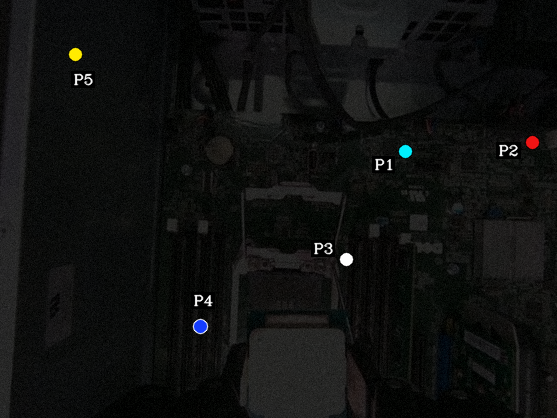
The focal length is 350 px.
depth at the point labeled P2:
25.2 cm
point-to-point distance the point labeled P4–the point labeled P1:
19.3 cm
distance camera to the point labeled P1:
25.1 cm
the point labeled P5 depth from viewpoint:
12.7 cm
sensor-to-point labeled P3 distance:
24.6 cm
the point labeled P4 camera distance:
24.1 cm
